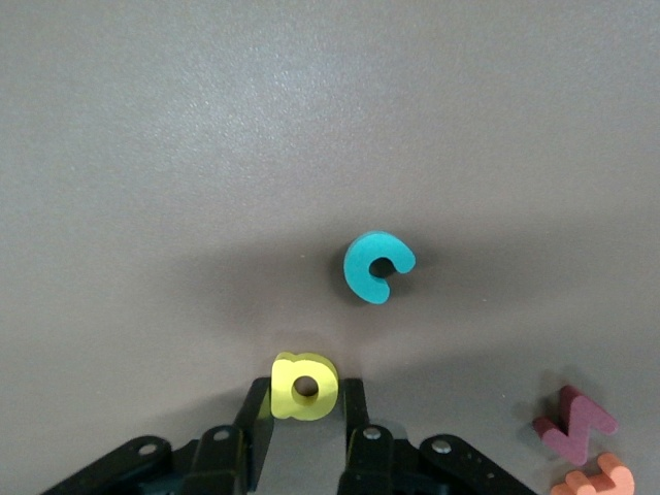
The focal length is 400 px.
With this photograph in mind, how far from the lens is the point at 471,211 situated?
0.474 ft

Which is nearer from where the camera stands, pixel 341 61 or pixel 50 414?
pixel 341 61

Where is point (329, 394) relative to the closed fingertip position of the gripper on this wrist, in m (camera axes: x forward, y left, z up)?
(-0.015, -0.009, 0.009)

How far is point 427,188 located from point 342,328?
0.198ft

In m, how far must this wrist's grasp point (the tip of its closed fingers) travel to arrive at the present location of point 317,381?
0.022

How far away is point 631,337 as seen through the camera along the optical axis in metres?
0.153

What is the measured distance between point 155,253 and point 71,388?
0.065 m

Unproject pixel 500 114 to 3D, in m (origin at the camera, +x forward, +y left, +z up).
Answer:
(0.139, -0.059, 0.048)

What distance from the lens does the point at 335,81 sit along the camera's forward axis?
0.137 meters

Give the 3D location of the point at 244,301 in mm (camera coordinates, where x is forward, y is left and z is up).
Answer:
(149, 33, -19)

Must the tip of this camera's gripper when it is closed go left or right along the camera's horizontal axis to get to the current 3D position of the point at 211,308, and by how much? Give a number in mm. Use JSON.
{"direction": "left", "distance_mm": 35}

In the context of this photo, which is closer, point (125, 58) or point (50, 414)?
point (125, 58)

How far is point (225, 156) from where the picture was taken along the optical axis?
0.461ft

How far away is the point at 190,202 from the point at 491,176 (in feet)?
0.355

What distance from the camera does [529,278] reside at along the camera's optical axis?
0.149 meters

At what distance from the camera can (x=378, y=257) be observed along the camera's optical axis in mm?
141

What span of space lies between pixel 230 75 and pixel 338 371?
0.114 m

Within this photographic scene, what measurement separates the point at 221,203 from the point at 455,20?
102 mm

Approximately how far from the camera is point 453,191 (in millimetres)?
143

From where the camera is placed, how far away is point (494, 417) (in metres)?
0.158

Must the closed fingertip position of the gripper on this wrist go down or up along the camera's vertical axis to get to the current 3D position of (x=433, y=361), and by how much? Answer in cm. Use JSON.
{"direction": "up", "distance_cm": 2.0}

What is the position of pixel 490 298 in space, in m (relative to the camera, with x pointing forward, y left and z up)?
(0.150, -0.059, -0.017)

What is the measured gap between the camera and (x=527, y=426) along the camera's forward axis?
15.9cm

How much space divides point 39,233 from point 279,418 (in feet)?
0.372
